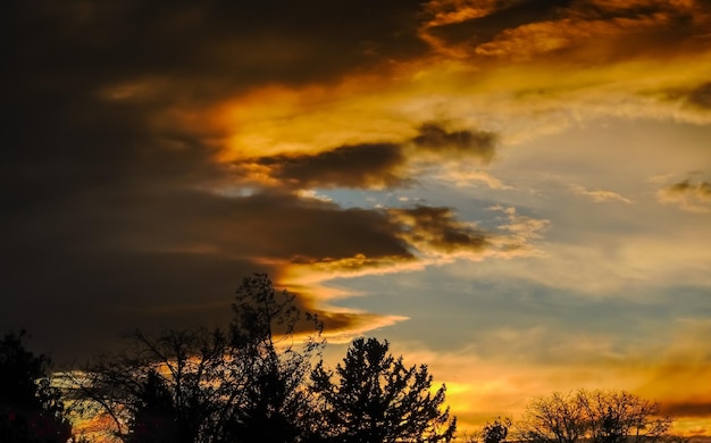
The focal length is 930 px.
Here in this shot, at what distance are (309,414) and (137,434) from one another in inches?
393

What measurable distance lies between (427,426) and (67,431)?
2641 cm

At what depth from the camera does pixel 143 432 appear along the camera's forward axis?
4962cm

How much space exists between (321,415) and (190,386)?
11.2 meters

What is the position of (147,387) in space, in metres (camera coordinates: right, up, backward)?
(-11.54, -9.21, -51.59)

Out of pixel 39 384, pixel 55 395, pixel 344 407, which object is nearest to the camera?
pixel 55 395

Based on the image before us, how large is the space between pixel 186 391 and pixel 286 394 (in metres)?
5.56

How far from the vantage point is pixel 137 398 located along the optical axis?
5266cm

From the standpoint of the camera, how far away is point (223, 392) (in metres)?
52.0

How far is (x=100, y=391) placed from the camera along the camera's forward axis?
172ft

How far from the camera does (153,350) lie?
5284 centimetres

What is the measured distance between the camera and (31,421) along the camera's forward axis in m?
48.1

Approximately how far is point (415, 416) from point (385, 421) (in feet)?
8.42

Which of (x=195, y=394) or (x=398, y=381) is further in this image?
(x=398, y=381)

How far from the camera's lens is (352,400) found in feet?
212

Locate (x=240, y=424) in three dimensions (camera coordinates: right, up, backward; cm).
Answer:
(-653, -1148, -5278)

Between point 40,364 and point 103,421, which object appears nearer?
point 40,364

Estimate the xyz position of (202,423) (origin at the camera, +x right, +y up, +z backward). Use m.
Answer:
(-8.36, -11.04, -51.03)

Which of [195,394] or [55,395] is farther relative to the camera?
[195,394]

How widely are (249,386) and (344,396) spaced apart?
14.4 meters

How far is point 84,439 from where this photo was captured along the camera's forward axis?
45.9m

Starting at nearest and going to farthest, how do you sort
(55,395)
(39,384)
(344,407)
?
(55,395)
(39,384)
(344,407)

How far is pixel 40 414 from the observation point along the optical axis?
147 feet
